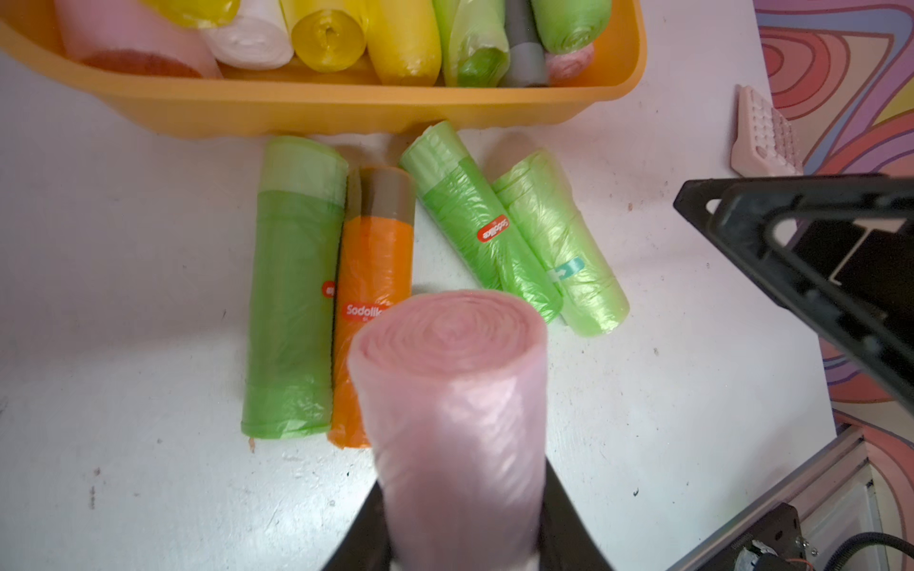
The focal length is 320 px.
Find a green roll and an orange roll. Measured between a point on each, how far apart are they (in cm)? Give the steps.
Green roll: pixel (294, 286), depth ~ 16.7 cm
Orange roll: pixel (373, 296), depth ~ 17.6 cm
Difference across the image ~ 3.9 cm
Depth difference = 17.6 - 16.7 = 0.9 cm
Straight-line distance = sqrt(difference across the image**2 + depth difference**2) = sqrt(3.9**2 + 0.9**2) = 4.0 cm
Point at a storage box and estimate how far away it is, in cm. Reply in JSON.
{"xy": [306, 105], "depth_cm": 14.8}
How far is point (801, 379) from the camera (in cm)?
40.7
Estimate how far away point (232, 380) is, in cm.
18.3
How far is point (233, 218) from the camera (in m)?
0.190
